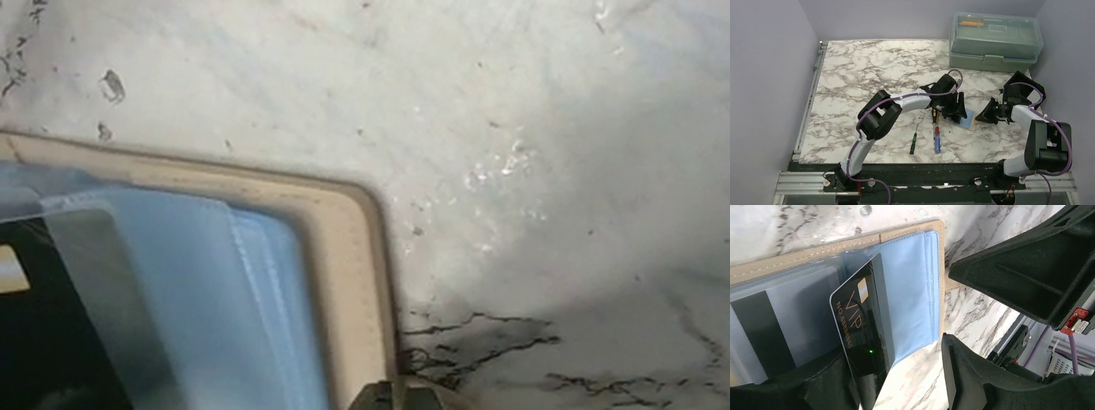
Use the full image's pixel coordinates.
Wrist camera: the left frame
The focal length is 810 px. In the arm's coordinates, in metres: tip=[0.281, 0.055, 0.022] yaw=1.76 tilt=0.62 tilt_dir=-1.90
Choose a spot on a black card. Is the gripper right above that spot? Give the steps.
Black card: at (17, 335)
Where the gripper would land: (408, 397)
Offset right in the image ≈ -0.096 m
Offset up in the image ≈ -0.008 m (as if seen from straight overhead; perspective puts the point's pixel above the landing spot)
Image right, in the arm's axes = (cos(yaw), sin(yaw)) = (cos(1.76), sin(1.76)) = (-0.188, 0.982)
Image up, in the arm's axes = (-sin(yaw), cos(yaw)) = (-0.982, -0.188)
Move = offset right * image right + offset up * image up = -0.096 * (-0.188, 0.982) + (-0.008) * (-0.982, -0.188) = (0.026, -0.093) m
Goal = tip + move = (0.281, 0.055) + (0.026, -0.093) = (0.307, -0.038) m
Length of the move = sqrt(0.026^2 + (-0.093)^2) = 0.097 m
Lined up (within 0.02 m)? 0.097 >= 0.02, so no
